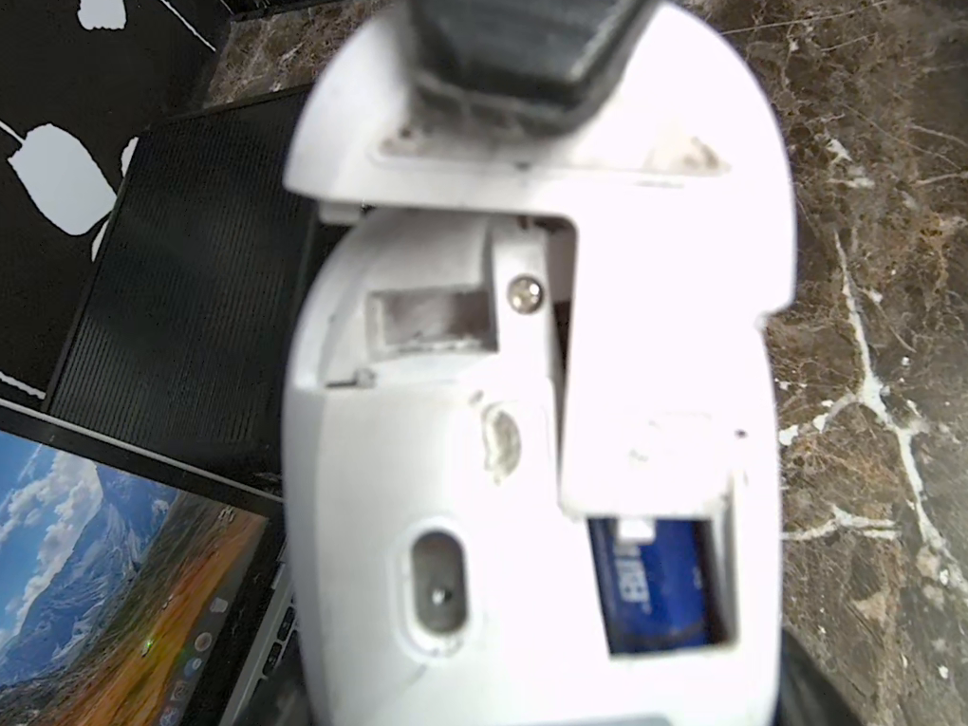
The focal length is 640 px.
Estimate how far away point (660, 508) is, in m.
0.070
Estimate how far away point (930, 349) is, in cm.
36.3
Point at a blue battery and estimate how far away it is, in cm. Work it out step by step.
Position in the image: (654, 601)
Opposite edges: (600, 588), (705, 575)
Apparent size = √((705 − 600)² + (588 − 575)²) = 106 px
Real size ≈ 1.2 cm
Distance = focal length × real size ÷ apparent size = 640 × 1.2 ÷ 106 = 7.2 cm
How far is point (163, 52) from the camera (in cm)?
66.6
